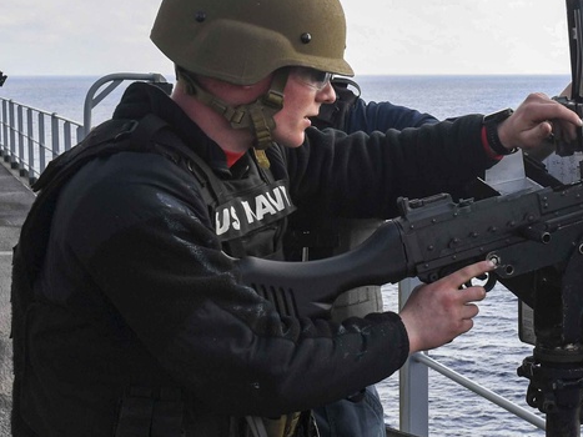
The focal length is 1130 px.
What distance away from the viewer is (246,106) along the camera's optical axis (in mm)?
2328

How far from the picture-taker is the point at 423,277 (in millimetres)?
2338

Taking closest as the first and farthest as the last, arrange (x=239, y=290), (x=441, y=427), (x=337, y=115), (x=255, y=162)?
(x=239, y=290) → (x=255, y=162) → (x=337, y=115) → (x=441, y=427)

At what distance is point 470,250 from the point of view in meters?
2.35

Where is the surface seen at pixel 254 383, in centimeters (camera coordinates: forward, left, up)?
(206, 7, -30)

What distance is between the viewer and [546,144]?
9.25ft

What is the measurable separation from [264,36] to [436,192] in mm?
899

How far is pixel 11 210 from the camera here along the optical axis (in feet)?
50.2

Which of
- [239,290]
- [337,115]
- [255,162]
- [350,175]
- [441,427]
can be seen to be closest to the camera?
[239,290]

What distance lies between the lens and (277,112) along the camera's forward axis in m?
2.36

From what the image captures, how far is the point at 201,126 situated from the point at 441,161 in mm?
836

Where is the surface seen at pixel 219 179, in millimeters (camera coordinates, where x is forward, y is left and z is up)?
(2344, 148, 80)

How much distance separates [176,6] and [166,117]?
0.90ft

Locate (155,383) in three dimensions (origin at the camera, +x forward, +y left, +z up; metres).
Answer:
(2.15, 0.26, -0.31)

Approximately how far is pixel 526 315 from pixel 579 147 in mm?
522

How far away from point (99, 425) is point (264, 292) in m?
0.40

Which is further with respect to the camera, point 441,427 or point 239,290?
point 441,427

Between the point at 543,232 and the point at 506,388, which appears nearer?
the point at 543,232

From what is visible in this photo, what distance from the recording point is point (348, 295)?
9.42ft

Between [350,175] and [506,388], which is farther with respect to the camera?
[506,388]

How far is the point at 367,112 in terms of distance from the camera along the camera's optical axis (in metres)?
3.85

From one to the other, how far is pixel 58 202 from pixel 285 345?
20.4 inches

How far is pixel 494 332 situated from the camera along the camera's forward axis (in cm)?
3125
